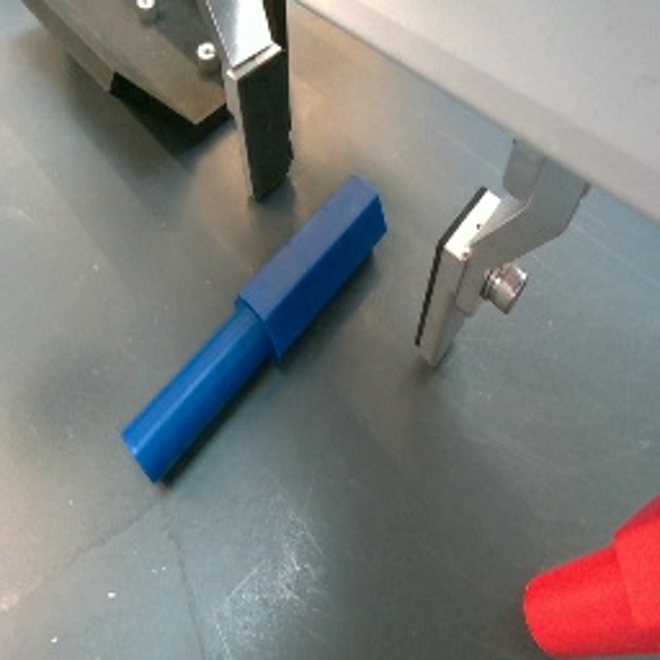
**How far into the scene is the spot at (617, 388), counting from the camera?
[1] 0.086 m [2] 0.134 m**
[2]

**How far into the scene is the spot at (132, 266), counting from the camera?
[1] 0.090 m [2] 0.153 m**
[2]

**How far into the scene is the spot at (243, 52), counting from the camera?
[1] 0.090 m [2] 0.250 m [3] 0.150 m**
[3]

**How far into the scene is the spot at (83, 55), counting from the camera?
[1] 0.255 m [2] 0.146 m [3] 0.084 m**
[2]

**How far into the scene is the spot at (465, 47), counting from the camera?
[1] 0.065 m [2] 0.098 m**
[1]

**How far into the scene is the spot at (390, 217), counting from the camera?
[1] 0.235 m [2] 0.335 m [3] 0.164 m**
[3]

